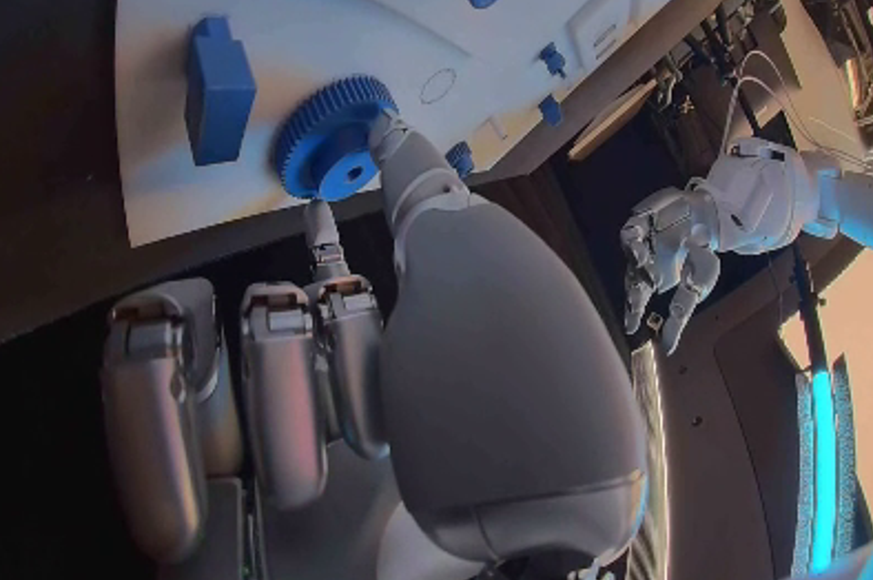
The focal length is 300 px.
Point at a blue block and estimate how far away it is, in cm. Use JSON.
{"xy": [220, 89], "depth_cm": 5.3}
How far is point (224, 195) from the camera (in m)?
0.122
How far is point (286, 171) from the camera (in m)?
0.115
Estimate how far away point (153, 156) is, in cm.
7.8
